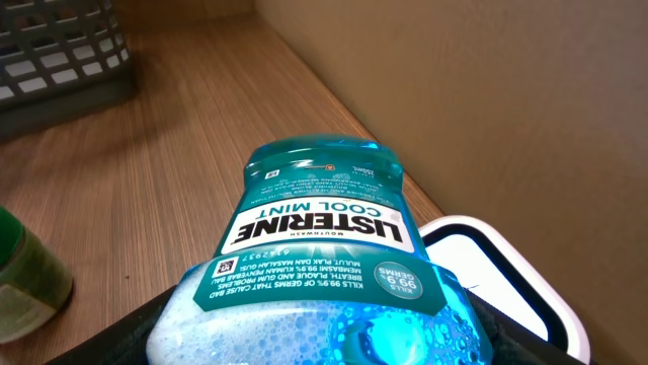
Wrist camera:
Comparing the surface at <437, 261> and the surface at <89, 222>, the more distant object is the surface at <89, 222>.
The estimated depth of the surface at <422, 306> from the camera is 0.071m.
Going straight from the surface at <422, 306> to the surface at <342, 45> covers 0.405m.
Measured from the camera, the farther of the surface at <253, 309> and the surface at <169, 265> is the surface at <169, 265>.
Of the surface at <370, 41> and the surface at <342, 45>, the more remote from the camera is the surface at <342, 45>.
